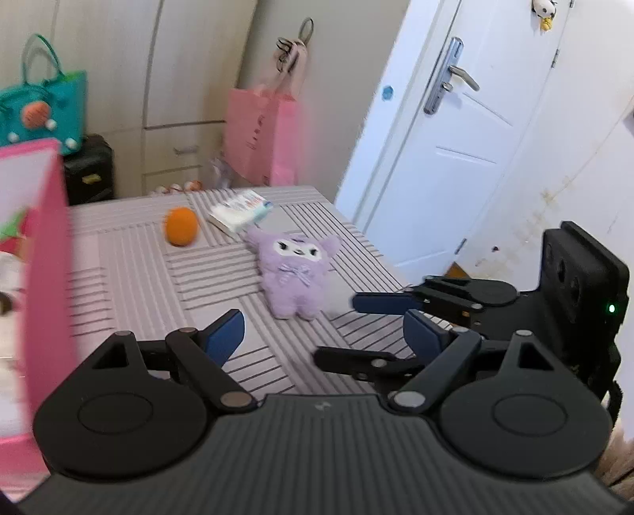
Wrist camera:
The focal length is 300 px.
Question: How far into the scene is the point at [222, 286], counting from the camera in inches? Round it. Reply in plain English.
Answer: I'd say 11 inches.

Question: how far away is the point at [222, 286] from the point at [214, 15]
[inches] Round it. Reply in plain English.
Answer: ~38 inches

Question: Checking: how far is the point at [204, 96] from my camera right now in inches? Round it. Reply in plain English.
Answer: That's 36 inches.

Question: The point at [517, 349] is how far from the camera in inches? Round it. Reply in plain English.
Answer: Maybe 3 inches.

Question: Say how much deeper the point at [214, 15] sits than the point at [362, 362]. [inches] Round it. Reply in plain English.
Answer: Around 22 inches, I think.

